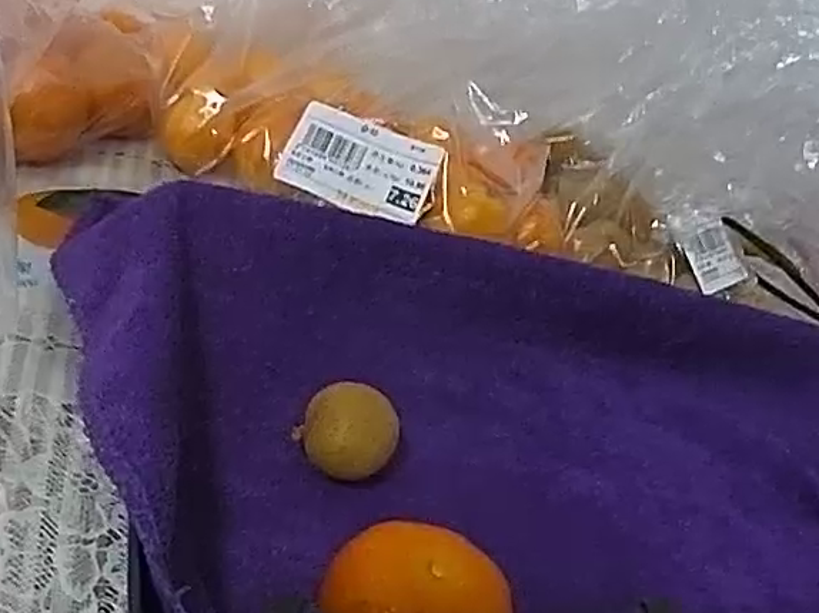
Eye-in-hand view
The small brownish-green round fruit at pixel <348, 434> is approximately 2.4 cm in width.
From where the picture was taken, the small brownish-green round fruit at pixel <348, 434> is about 21.4 cm away.
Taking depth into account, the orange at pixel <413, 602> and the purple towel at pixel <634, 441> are 13.9 cm apart.
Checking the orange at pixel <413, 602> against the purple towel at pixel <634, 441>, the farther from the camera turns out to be the purple towel.
